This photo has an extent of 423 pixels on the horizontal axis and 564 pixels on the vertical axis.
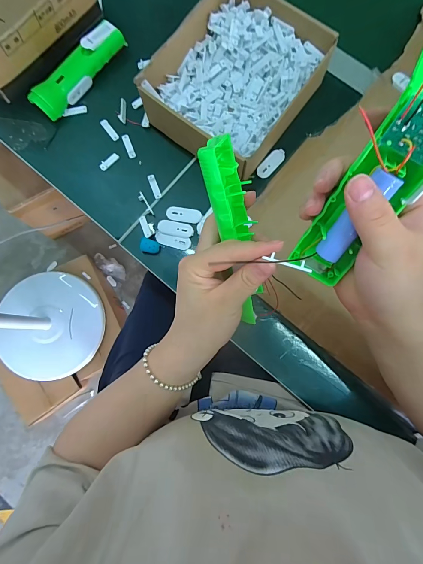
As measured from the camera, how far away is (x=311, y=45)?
0.398m

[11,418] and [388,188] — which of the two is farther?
[11,418]

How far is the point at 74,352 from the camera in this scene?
3.298 ft

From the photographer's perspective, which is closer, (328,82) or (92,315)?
(328,82)

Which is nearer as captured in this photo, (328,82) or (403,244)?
(403,244)

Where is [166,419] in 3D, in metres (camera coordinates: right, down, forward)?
(-0.048, 0.144, 0.314)

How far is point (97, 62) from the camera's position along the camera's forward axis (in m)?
0.435

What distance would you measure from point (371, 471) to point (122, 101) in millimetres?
524

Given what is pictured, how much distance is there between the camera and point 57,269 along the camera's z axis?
112.1cm

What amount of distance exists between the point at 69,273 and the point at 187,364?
37.24 inches

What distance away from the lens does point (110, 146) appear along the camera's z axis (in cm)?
43.5

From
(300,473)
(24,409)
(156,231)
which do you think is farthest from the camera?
(24,409)

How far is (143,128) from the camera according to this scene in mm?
442

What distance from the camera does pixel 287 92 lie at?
408 mm

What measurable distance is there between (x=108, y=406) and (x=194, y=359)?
0.341 feet

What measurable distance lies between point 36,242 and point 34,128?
821 millimetres

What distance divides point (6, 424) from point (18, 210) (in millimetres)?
763

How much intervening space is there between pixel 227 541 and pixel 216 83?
20.11 inches

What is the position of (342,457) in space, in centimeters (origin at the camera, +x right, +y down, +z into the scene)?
(10.4, 14.0, 23.9)

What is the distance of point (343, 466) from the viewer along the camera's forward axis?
0.230 m

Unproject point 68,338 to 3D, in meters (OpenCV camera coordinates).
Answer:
(-0.479, 0.191, 1.004)

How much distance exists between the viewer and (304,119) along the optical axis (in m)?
0.432

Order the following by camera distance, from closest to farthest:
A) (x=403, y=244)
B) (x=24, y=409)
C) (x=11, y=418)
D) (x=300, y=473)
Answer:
(x=403, y=244) → (x=300, y=473) → (x=24, y=409) → (x=11, y=418)
